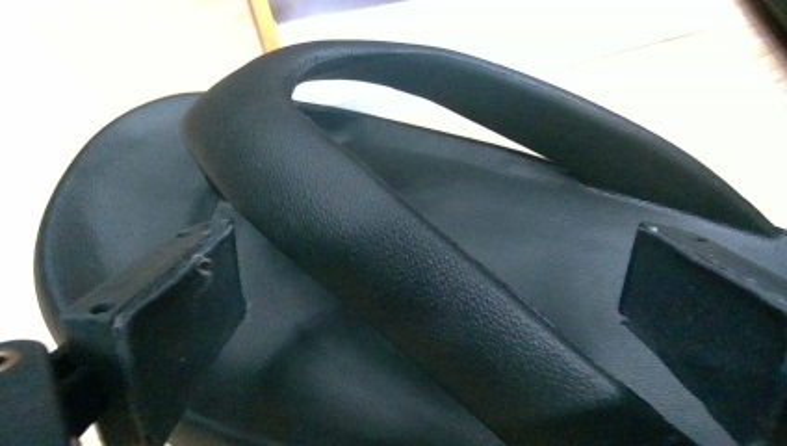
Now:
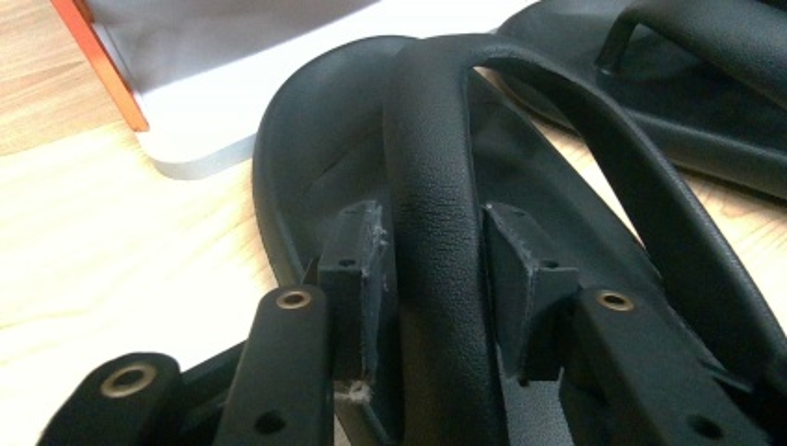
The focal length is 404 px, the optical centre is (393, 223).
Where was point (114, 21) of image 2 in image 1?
out of view
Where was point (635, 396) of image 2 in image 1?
on the gripper
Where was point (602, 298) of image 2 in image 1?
on the gripper
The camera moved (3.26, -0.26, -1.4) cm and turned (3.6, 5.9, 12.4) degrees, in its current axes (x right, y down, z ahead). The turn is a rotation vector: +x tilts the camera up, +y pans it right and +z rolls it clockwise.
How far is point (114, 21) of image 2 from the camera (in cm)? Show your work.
Match in image 1: out of view, so can't triangulate
Depth ≈ 24.1 cm
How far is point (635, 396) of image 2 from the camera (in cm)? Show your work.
Match in image 1: it moves with the camera, so can't triangulate
Depth ≈ 5.1 cm
